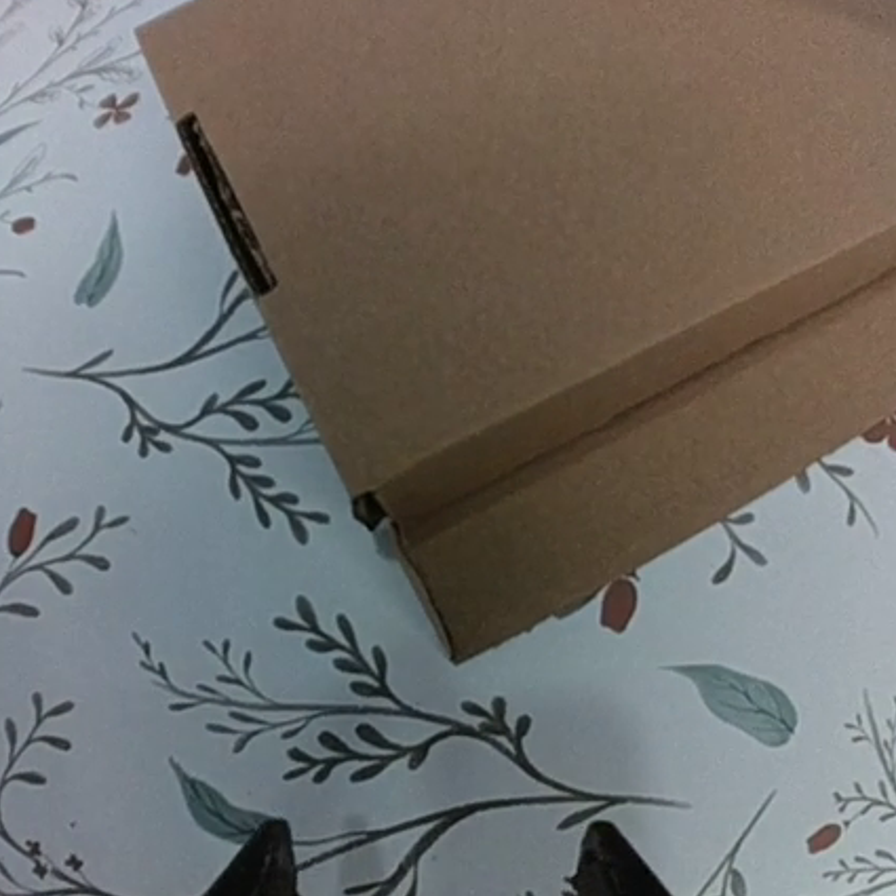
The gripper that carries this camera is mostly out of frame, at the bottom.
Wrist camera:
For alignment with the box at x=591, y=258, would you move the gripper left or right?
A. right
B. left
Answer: A
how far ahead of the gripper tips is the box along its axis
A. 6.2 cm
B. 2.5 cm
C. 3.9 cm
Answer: A
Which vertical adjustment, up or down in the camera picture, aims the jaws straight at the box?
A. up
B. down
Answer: A
